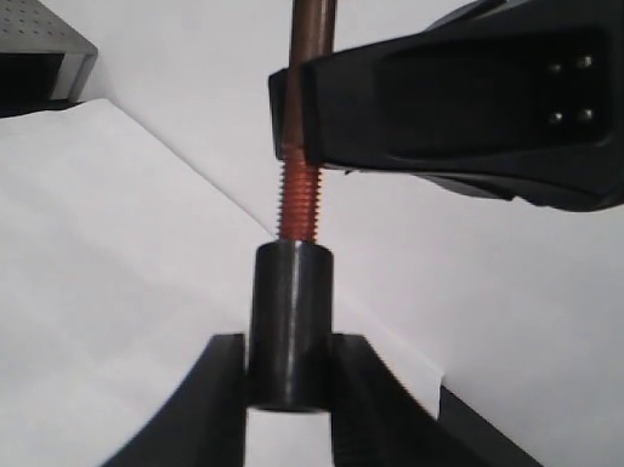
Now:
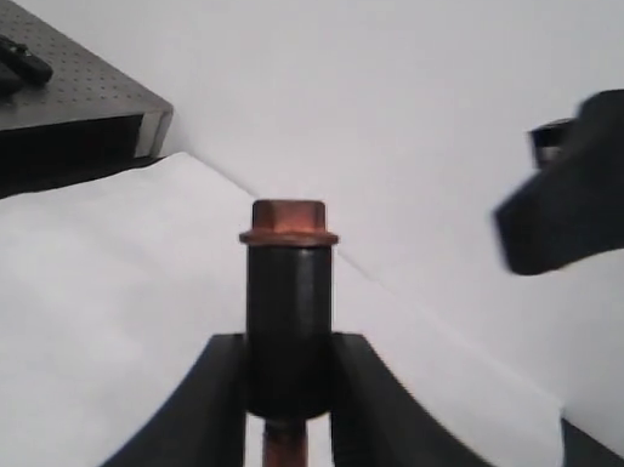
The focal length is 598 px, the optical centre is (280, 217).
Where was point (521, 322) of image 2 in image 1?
[415, 295]
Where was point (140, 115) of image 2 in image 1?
[60, 55]
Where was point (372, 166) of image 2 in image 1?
hidden
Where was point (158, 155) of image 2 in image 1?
[77, 100]
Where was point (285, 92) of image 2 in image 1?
[214, 50]
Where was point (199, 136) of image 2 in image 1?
[123, 84]
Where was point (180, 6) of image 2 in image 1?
out of view
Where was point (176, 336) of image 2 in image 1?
[77, 284]
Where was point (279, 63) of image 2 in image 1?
[211, 19]
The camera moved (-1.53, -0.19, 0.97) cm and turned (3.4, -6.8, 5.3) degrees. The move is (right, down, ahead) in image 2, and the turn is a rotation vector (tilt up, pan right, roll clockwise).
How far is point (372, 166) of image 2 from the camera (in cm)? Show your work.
In image 1: hidden, so can't triangulate
Depth by eye ≈ 74.2 cm
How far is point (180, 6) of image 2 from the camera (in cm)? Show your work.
In image 1: out of view, so can't triangulate
Depth by eye ≈ 80.6 cm
